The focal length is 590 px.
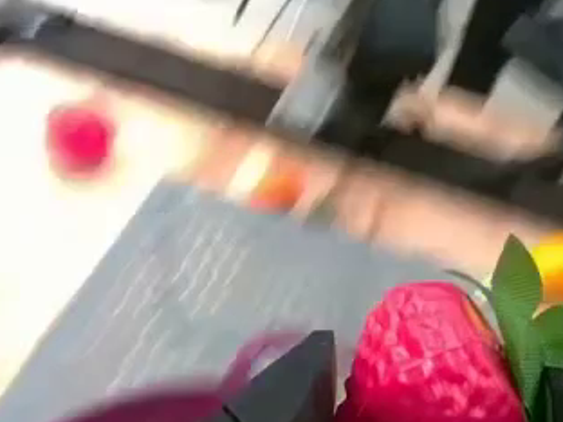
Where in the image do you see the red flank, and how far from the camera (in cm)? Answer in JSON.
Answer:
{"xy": [352, 412], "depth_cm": 9.0}

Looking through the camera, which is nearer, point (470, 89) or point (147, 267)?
point (147, 267)

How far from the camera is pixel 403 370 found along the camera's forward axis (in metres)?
0.085

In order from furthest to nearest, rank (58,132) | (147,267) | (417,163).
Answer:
(417,163) → (58,132) → (147,267)

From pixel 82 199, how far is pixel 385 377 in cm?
46.0

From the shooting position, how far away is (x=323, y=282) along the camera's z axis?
0.307 metres

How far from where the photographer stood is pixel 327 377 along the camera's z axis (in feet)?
0.283

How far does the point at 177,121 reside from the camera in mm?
601

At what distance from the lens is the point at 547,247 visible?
0.487 metres

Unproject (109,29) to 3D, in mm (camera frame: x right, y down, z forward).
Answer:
(-180, -193, 676)

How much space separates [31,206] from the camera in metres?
0.498

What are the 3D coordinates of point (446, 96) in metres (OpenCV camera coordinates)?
(0.199, -0.138, 0.691)

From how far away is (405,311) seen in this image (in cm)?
9.2

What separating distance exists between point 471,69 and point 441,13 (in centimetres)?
35.8

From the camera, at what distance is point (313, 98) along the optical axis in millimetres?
612

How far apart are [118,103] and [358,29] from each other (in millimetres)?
250

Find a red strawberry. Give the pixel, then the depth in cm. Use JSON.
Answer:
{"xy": [430, 385], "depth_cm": 8.2}

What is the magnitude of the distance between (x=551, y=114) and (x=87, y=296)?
24.55 inches

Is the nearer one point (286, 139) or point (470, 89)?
point (286, 139)
